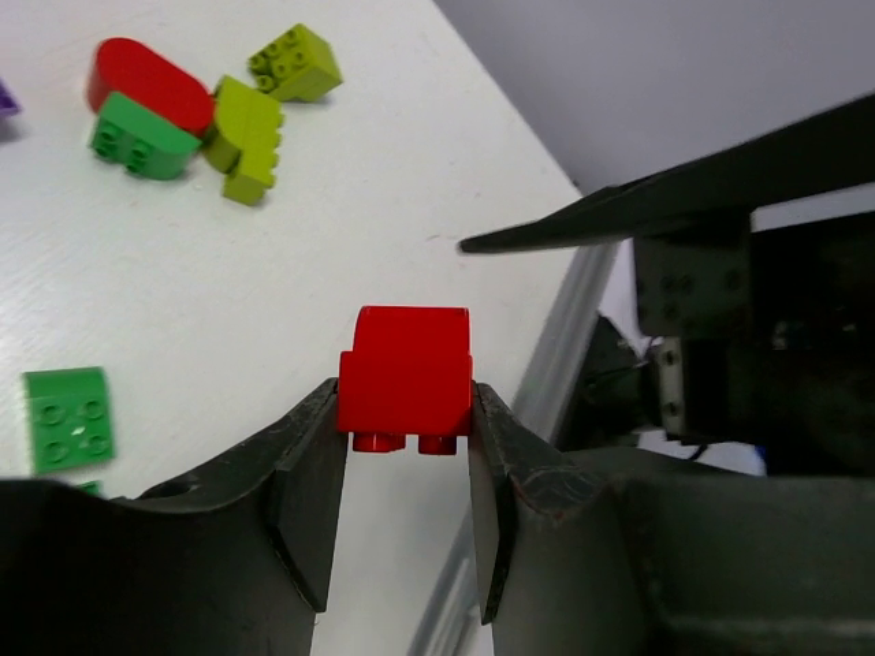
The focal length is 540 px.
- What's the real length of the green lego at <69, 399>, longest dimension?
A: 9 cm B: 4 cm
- B
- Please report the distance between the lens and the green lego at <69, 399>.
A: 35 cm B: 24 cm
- B
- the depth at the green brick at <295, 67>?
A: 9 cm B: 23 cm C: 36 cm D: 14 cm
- C
